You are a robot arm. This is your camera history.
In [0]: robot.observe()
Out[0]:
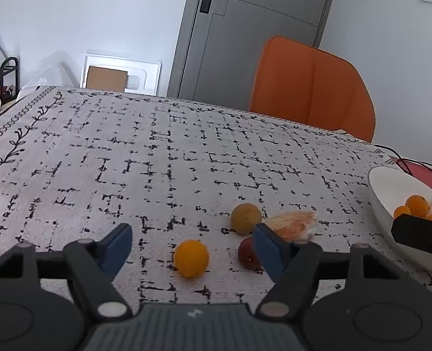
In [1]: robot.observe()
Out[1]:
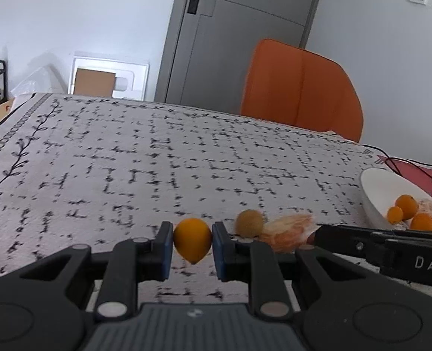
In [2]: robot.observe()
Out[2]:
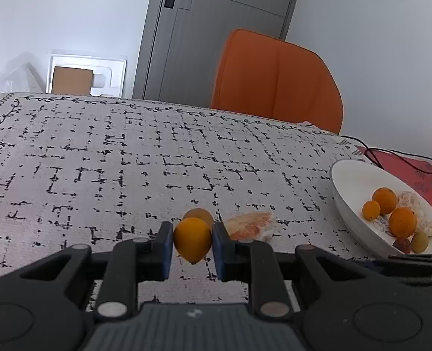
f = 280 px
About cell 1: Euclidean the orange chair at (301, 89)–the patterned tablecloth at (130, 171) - 695 millimetres
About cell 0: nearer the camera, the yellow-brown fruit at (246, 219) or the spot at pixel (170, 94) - The yellow-brown fruit at (246, 219)
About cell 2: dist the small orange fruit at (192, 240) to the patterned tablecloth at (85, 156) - 197 millimetres
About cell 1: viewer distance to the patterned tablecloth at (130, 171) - 275 millimetres
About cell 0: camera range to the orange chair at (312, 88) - 785 millimetres
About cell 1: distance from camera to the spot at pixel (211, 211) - 255 millimetres
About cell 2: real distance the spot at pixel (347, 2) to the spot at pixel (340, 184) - 1258 millimetres
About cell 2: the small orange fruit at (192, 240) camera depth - 130 millimetres
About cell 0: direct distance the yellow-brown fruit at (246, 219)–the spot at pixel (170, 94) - 1533 millimetres
